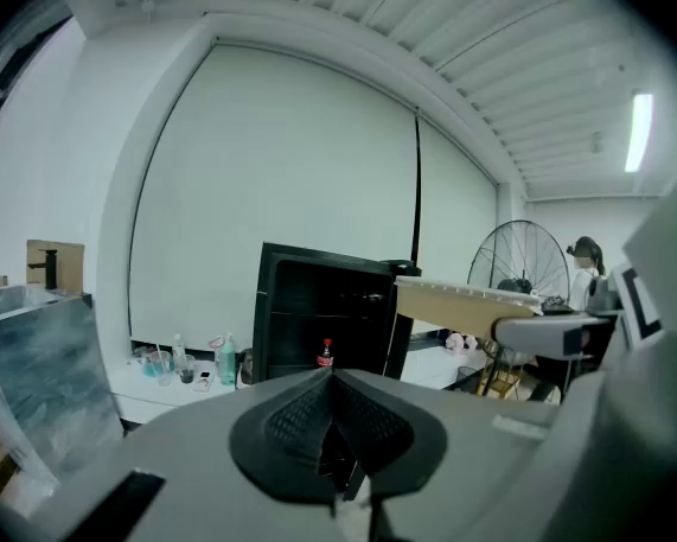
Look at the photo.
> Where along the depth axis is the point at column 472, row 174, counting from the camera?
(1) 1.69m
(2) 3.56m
1
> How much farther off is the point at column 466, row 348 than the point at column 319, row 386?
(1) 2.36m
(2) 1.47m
2
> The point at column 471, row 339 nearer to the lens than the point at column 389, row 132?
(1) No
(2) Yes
1
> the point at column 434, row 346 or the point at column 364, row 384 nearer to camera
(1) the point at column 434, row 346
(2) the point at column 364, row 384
2
